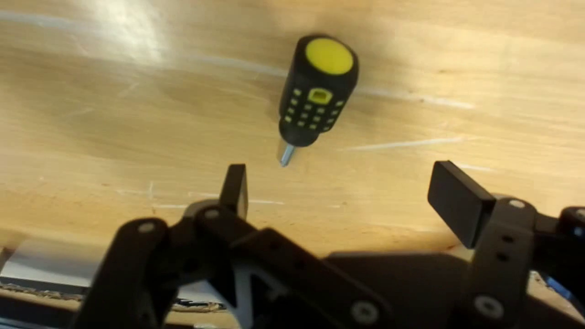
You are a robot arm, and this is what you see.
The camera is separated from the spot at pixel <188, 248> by 4.0 inches.
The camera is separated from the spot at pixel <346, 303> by 2.8 inches.
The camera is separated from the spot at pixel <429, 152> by 9.7 inches.
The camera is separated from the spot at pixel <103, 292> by 3.1 inches.
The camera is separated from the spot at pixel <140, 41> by 7.8 inches.
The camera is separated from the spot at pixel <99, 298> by 3.0 inches.
